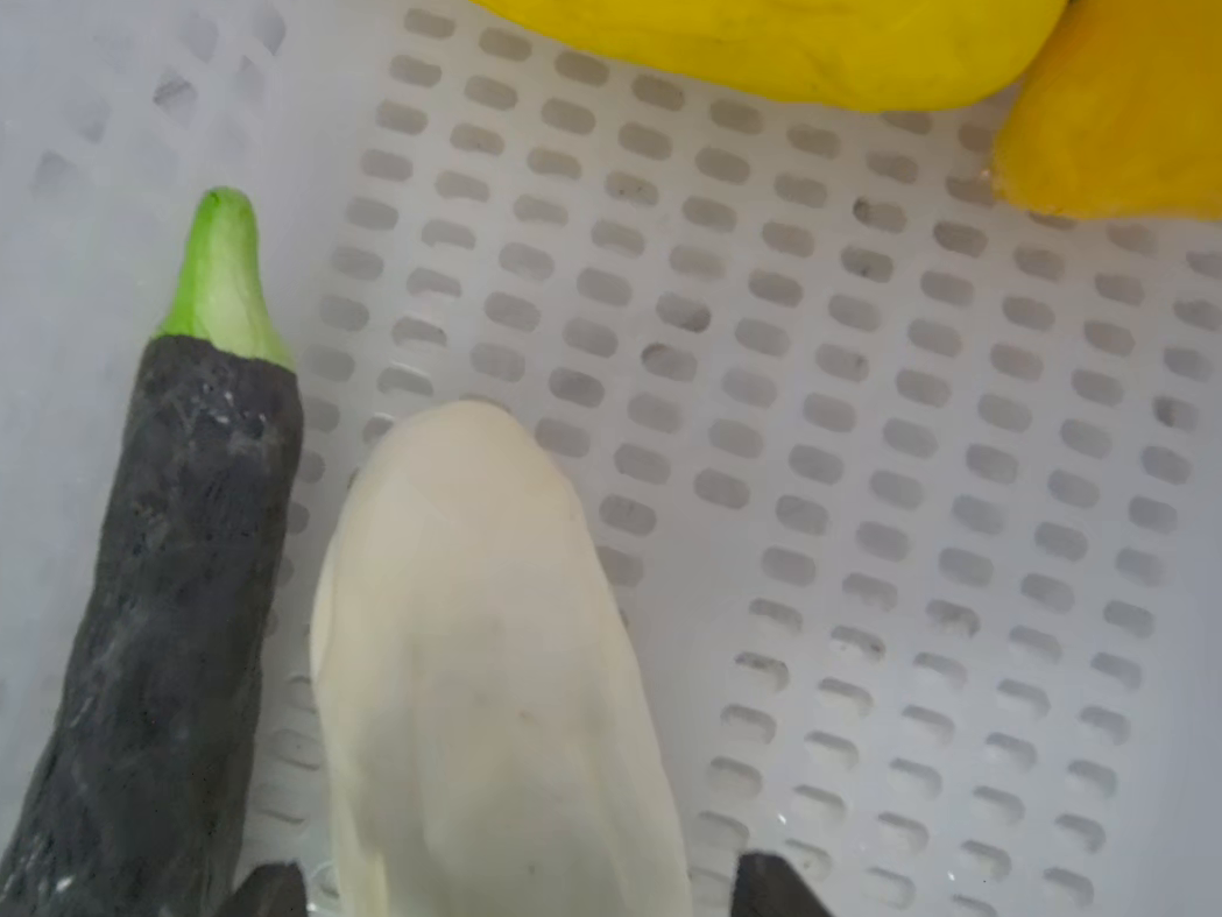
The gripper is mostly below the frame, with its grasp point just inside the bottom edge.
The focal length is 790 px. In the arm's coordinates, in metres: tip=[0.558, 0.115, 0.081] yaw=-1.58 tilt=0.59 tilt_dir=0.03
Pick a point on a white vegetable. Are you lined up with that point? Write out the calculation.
White vegetable: pixel (504, 820)
Going straight down, the gripper lands at: (503, 867)
Offset right in the picture ≈ 0.000 m
Offset up in the picture ≈ 0.005 m
Picture right, in the arm's axes = (cos(yaw), sin(yaw)) = (cos(-1.58), sin(-1.58)) = (-0.009, -1.000)
Picture up, in the arm's axes = (-sin(yaw), cos(yaw)) = (1.000, -0.009)
Move = offset right · picture right + offset up · picture up = 0.000 · (-0.009, -1.000) + 0.005 · (1.000, -0.009) = (0.005, 0.000) m
Target = tip + move = (0.558, 0.115) + (0.005, 0.000) = (0.563, 0.115) m
Length of the move = √(0.005² + 0.000²) = 0.005 m
Lined up (within 0.02 m)? 0.005 < 0.02, so yes
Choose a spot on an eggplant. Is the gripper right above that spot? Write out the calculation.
Eggplant: pixel (117, 869)
Going straight down, the gripper lands at: (503, 867)
Offset right in the picture ≈ -0.058 m
Offset up in the picture ≈ -0.006 m
Picture right, in the arm's axes = (cos(yaw), sin(yaw)) = (cos(-1.58), sin(-1.58)) = (-0.009, -1.000)
Picture up, in the arm's axes = (-sin(yaw), cos(yaw)) = (1.000, -0.009)
Move = offset right · picture right + offset up · picture up = -0.058 · (-0.009, -1.000) + (-0.006) · (1.000, -0.009) = (-0.005, 0.058) m
Target = tip + move = (0.558, 0.115) + (-0.005, 0.058) = (0.553, 0.173) m
Length of the move = √((-0.005)² + 0.058²) = 0.058 m
Lined up (within 0.02 m)? 0.058 ≥ 0.02, so no
